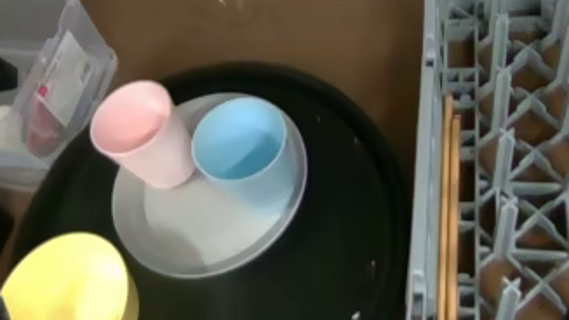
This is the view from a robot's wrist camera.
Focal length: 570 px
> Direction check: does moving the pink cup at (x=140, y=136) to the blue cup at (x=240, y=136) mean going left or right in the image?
right
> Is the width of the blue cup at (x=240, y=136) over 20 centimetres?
No
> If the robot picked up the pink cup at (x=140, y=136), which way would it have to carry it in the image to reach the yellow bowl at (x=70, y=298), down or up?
down
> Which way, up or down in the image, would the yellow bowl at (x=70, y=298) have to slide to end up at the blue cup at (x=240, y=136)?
up
